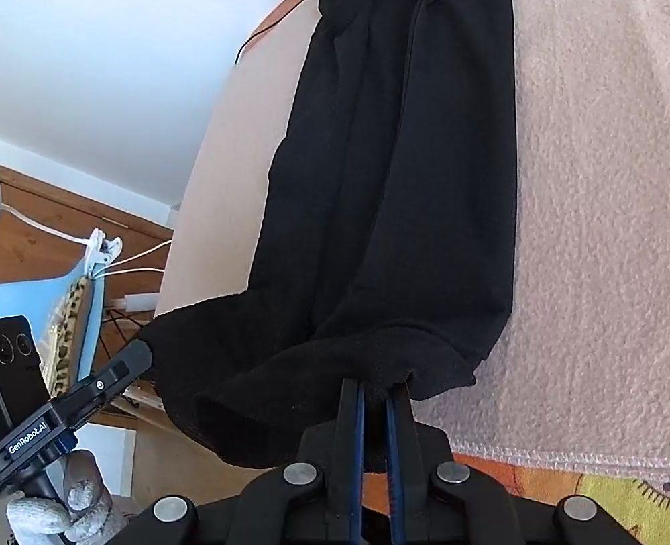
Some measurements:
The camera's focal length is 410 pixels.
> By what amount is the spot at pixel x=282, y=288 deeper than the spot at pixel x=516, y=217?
The range offset of the spot at pixel x=282, y=288 beyond the spot at pixel x=516, y=217 is 8.9 centimeters.
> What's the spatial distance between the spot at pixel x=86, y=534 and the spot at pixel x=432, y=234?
The segment joining the spot at pixel x=86, y=534 and the spot at pixel x=432, y=234 has a length of 29.1 centimeters.
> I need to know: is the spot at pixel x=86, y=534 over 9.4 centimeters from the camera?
Yes
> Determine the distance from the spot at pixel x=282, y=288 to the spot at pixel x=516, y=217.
The actual distance between the spot at pixel x=282, y=288 and the spot at pixel x=516, y=217 is close to 14.8 centimeters.
